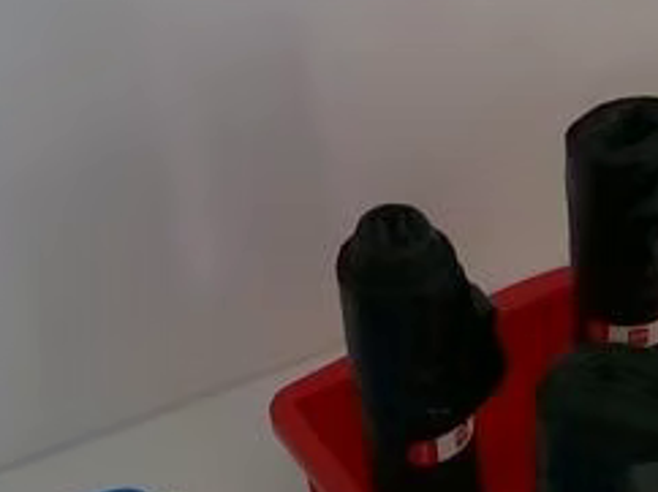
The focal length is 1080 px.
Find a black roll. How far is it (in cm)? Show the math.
Location: (420, 327)
Opposite edges: (367, 421), (484, 398)
Span in pixels = sqrt((484 - 367)**2 + (421 - 398)**2) = 119 px
True span ~ 3.7 cm
Distance from the camera = focal length * true span / span in pixels = 1080 * 3.7 / 119 = 33.6 cm
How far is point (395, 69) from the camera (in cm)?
48.8
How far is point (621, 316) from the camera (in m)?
0.370
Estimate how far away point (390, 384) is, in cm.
32.4
